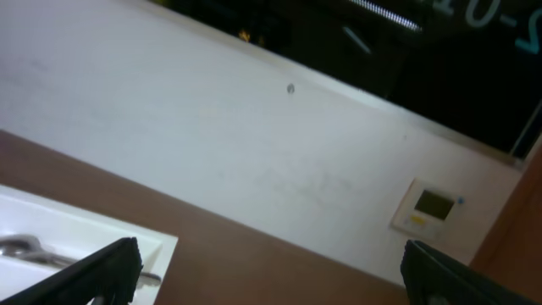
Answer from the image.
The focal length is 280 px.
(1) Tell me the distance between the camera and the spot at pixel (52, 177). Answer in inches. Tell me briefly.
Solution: 20.5 inches.
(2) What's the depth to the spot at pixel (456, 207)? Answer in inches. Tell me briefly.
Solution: The depth is 25.3 inches.
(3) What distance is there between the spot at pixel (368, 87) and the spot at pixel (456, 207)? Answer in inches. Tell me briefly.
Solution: Close to 14.0 inches.
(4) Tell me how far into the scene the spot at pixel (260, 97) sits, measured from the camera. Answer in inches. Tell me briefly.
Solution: Its depth is about 23.8 inches.
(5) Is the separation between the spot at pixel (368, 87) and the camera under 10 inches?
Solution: no
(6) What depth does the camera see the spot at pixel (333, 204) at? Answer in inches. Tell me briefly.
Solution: The spot at pixel (333, 204) sits about 25.4 inches away.
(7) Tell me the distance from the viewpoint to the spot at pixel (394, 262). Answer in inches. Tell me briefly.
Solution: About 26.3 inches.
